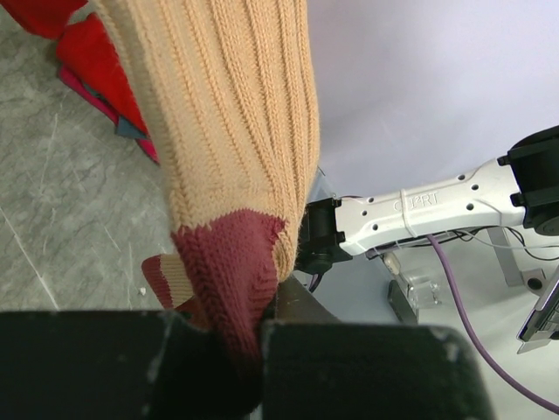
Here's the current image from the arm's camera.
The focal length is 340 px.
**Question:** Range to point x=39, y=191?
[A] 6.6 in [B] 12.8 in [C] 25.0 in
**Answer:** [B] 12.8 in

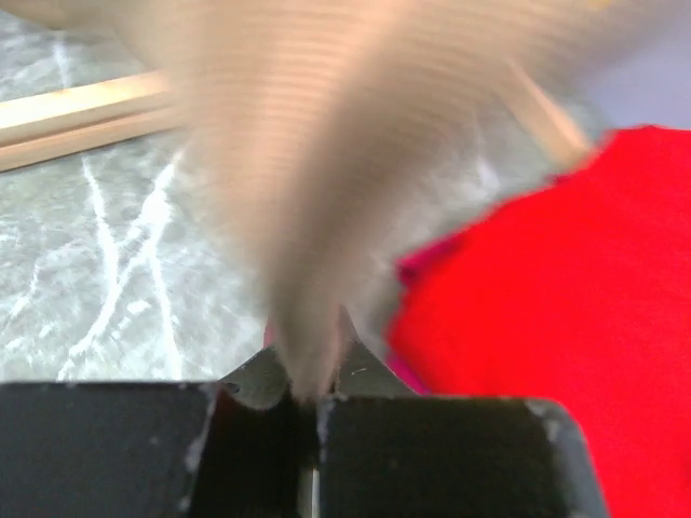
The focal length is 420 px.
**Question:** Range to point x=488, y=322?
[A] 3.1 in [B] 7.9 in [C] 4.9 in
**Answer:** [B] 7.9 in

